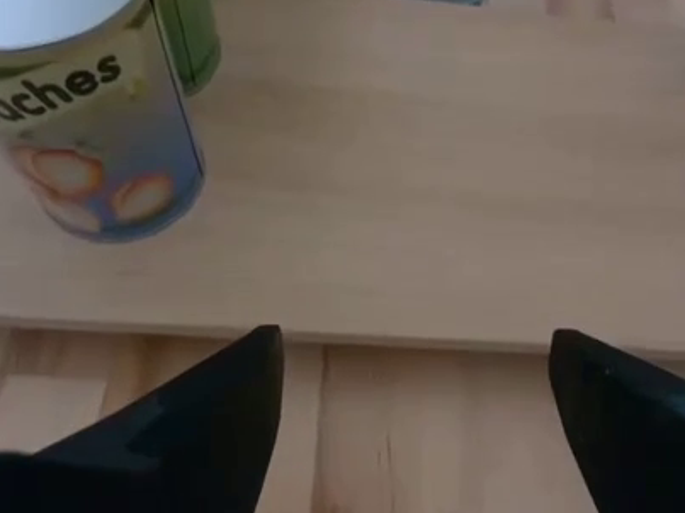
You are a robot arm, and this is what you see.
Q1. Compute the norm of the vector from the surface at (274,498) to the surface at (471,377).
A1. roughly 100 millimeters

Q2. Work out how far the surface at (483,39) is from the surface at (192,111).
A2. roughly 158 millimeters

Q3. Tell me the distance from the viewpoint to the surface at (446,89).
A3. roughly 276 millimeters

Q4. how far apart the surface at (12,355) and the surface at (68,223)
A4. roughly 70 millimeters

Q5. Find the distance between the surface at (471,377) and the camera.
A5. roughly 250 millimeters

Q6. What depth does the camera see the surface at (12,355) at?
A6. roughly 241 millimeters

